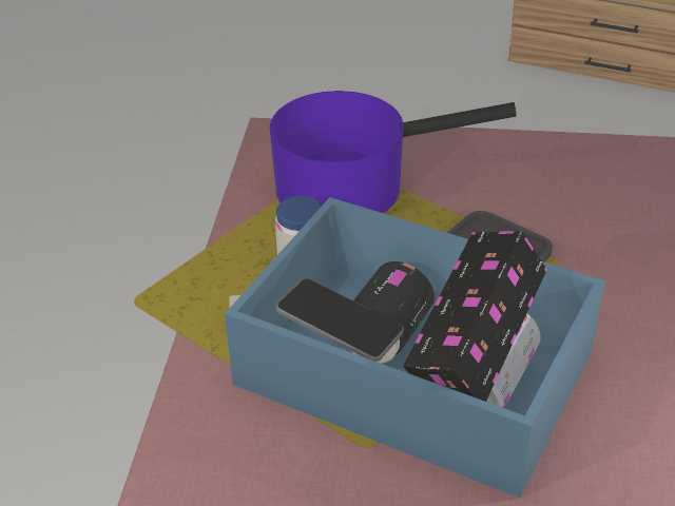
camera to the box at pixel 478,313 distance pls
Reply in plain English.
Looks like 1.13 m.
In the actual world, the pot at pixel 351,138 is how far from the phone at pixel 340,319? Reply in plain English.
approx 0.50 m
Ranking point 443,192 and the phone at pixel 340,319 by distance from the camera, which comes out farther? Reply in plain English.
Point 443,192 is the farther one.
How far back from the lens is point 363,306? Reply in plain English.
Looks like 1.26 m.
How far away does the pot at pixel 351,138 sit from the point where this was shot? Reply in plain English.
It's about 1.67 m away.
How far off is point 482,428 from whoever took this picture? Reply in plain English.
1.11 m or so.
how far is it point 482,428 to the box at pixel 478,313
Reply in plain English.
About 0.12 m, straight-line.
